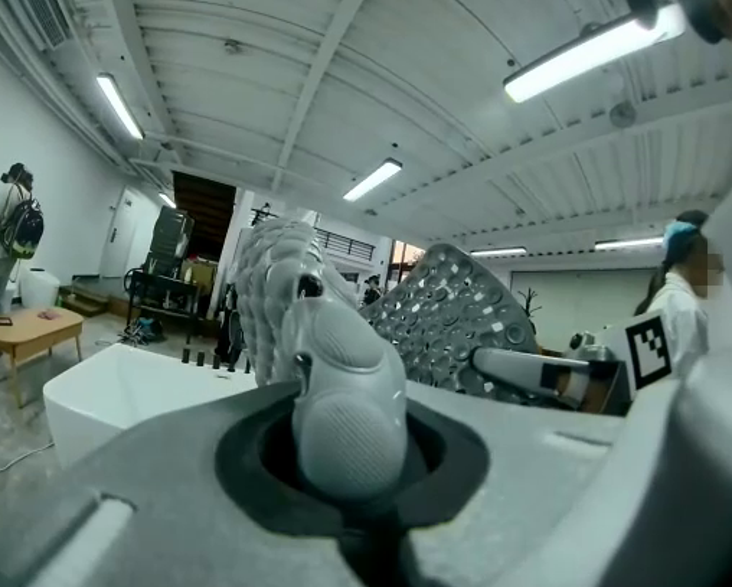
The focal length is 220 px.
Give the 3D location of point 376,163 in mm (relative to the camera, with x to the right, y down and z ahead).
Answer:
(150, -1497, 2261)

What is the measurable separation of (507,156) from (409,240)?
2.760m

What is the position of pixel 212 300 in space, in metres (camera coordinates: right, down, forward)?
(-2.342, 0.160, 2.882)

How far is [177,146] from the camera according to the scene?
1899mm

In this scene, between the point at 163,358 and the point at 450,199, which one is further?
the point at 450,199

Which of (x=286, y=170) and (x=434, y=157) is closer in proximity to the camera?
(x=434, y=157)

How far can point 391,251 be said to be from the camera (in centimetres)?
500.6

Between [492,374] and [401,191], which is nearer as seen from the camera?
[492,374]

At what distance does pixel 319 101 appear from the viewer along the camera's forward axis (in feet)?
4.625

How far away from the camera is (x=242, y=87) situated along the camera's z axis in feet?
3.944

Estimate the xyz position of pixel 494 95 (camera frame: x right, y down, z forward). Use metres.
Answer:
(0.987, -1.386, 1.097)

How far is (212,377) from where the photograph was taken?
0.997 meters

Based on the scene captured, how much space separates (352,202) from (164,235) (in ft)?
10.244

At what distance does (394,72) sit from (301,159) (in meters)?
1.612

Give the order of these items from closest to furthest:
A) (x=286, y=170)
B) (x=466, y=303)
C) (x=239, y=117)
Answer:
(x=466, y=303) → (x=239, y=117) → (x=286, y=170)

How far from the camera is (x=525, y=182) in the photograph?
6.501ft

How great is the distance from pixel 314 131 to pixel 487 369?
243.4 centimetres

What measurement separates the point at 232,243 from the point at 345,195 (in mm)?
2054

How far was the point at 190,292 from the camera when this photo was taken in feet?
7.718

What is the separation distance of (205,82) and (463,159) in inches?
102.81

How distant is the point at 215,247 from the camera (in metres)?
3.623

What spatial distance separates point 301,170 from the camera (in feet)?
8.505

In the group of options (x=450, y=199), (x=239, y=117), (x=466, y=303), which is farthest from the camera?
(x=450, y=199)
